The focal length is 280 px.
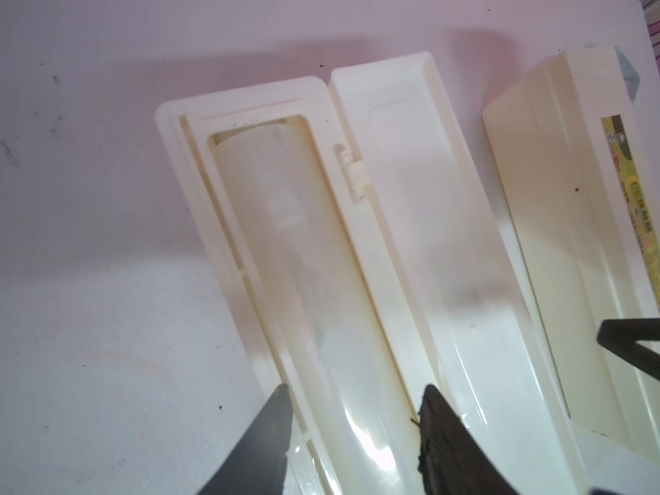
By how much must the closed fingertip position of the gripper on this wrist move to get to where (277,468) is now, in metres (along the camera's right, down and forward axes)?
(-0.023, 0.010, -0.015)

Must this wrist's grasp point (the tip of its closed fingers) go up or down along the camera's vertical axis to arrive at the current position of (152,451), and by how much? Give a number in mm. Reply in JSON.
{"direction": "down", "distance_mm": 72}

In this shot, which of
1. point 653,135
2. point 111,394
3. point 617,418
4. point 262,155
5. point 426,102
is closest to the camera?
point 262,155

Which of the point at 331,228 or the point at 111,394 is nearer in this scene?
the point at 331,228

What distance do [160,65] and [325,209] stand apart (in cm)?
17.3

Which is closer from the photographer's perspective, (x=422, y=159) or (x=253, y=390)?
(x=422, y=159)

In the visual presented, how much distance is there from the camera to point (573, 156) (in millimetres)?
214

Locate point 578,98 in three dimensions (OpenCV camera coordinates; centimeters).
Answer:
(20.2, -11.3, 20.6)

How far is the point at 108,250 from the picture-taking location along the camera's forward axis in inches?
7.55

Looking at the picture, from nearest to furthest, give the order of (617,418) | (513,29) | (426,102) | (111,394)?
(426,102), (111,394), (617,418), (513,29)

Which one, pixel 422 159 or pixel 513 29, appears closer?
pixel 422 159

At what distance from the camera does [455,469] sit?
0.062m

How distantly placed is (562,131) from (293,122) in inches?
9.03

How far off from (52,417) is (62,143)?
156 millimetres

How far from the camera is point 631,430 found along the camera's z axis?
220mm

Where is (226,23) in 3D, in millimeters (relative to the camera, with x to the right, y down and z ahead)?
(-82, -169, 228)

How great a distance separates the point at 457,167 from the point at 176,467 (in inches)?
9.97

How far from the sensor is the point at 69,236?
0.188 meters

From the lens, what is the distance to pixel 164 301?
7.74 inches

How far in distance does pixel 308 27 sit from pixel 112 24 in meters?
0.144

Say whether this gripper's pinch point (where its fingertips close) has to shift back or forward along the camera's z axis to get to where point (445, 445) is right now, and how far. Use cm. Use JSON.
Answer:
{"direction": "back", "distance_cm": 2.7}

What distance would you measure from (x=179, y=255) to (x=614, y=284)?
1.117ft

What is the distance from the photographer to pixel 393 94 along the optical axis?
0.519 feet

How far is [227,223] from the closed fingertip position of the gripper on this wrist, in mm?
92

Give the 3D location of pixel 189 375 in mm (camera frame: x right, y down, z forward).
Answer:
(-93, 81, 196)

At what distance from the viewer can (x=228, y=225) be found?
13.7cm

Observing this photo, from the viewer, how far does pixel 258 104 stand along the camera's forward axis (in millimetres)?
143
